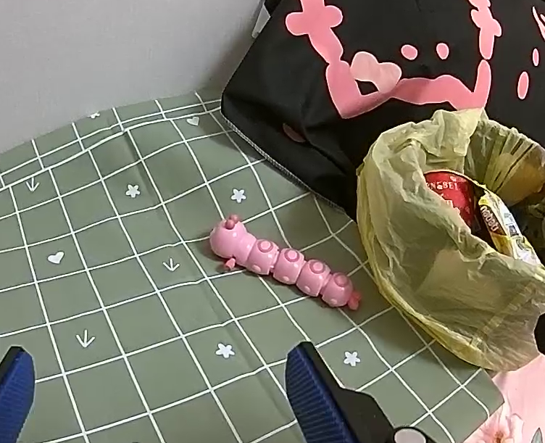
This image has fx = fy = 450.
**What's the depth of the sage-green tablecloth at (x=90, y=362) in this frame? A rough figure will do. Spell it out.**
Twenty-nine centimetres.

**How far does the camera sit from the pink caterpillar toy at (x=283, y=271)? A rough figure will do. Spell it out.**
Thirty-nine centimetres.

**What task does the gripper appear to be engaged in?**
The gripper appears to be approaching a pink segmented toy, possibly in order to pick it up.

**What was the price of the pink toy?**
The photo cannot show its price.

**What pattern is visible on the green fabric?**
The green fabric bears a grid of white lines with small flowers, hearts and arrows.

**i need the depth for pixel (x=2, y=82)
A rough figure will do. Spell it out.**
Thirty-seven centimetres.

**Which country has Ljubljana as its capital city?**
Ljubljana is the capital city of Slovenia.

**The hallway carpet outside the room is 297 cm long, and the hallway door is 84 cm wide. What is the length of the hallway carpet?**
The hallway carpet is stated to be 297 cm long.

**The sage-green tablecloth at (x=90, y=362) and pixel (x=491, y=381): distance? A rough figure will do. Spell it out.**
Thirty-four centimetres.

